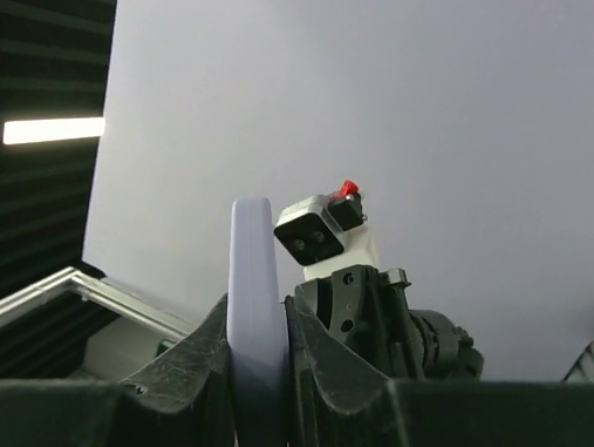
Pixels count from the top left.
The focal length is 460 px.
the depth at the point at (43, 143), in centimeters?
239.6 centimeters
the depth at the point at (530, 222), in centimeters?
70.1 centimeters
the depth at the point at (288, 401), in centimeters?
9.9 centimeters
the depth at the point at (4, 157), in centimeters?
218.1 centimeters
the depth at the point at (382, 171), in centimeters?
73.6 centimeters
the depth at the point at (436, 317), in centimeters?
36.4 centimeters
